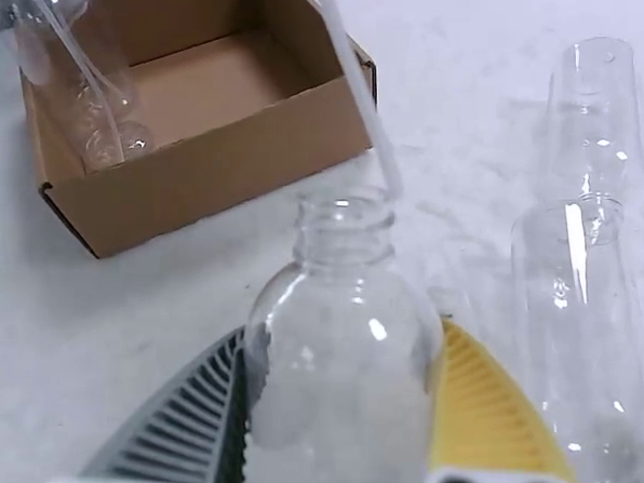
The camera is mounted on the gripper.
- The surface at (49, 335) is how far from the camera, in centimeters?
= 22.1
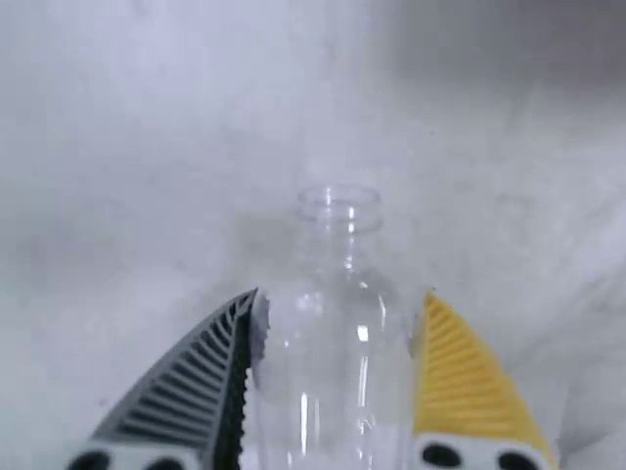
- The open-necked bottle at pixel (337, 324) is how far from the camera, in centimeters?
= 13.5
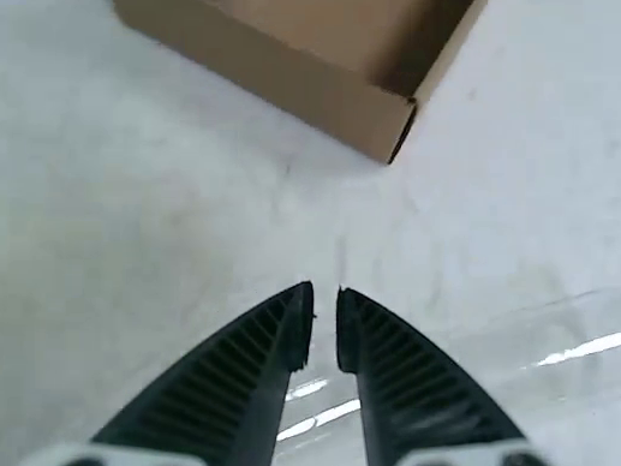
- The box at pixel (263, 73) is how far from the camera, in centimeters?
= 24.2
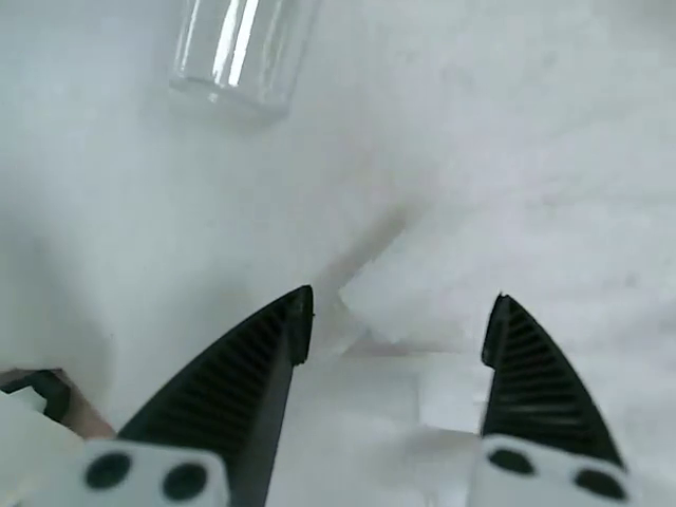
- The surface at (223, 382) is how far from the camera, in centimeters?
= 9.8
